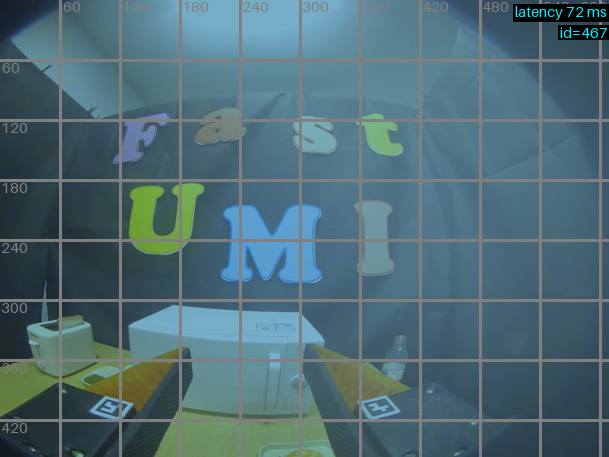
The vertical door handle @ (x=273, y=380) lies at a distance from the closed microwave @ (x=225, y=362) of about 4.0 in.
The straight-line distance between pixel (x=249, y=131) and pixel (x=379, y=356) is 44.7 in.
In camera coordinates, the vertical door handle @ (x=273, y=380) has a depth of 14.6 in.
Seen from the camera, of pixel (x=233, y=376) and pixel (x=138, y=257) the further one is pixel (x=138, y=257).
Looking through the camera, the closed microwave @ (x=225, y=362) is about 14.6 in away.
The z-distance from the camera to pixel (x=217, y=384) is 14.1 in.
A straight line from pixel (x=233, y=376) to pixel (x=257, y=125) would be 40.6 in long.
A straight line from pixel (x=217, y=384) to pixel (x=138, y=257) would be 24.6 in long.
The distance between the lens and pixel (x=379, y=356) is 29.0 in.
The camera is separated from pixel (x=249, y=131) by 37.1 in.
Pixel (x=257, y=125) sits 37.7 in from the camera.
